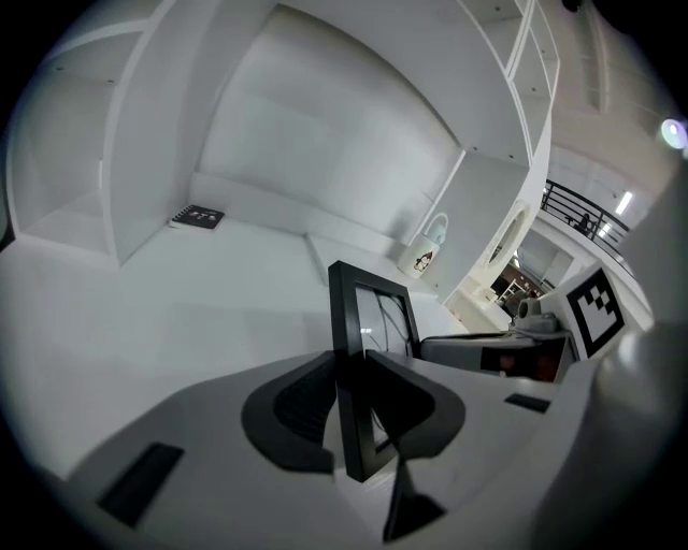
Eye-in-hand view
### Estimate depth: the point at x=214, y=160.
10 in.

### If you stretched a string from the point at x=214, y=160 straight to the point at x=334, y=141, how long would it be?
11 in.

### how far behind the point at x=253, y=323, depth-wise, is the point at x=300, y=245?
8 in.

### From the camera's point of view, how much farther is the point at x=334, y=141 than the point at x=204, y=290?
7 in.

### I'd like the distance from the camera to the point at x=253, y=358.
5 in.

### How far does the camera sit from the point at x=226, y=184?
10 in.

